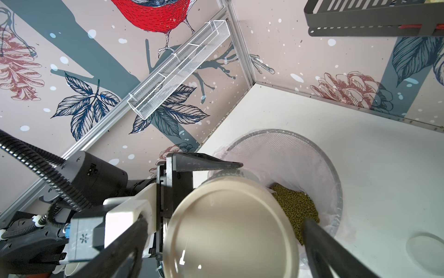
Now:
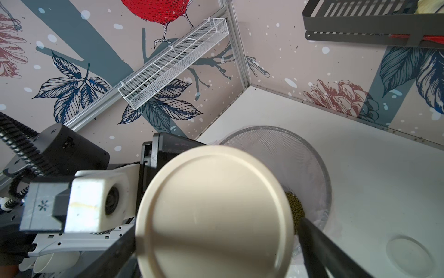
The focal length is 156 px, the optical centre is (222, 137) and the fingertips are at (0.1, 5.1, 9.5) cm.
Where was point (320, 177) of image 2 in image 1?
[330, 180]
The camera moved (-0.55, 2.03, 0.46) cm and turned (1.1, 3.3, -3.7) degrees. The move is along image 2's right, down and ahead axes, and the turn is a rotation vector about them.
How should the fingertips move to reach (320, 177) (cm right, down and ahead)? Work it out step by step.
Match in image 1: (330, 180)
Lens distortion: small
With the camera's turn undone = (330, 180) rotated by (-1.1, -3.3, 3.7) degrees = (315, 188)
Disparity in y = 188 − 177 = 11 px
Pixels from centre = 188 − 137 = 51 px
Depth = (focal length × move down − pixels from centre × move ahead) ÷ disparity = (156 × 2.03 − 51 × 0.46) ÷ 11 = (316.68 − 23.46) ÷ 11 = 293.22 ÷ 11 = 26.7 cm
Right of the camera ≈ 16.8 cm
Down from the camera ≈ 6.5 cm
Offset = (right, down, depth) − fingertips = (16.8, 6.5, 26.7) − (0.1, 5.1, 9.5) = (16.7, 1.4, 17.2) cm
Is that point where the fingertips would close? no
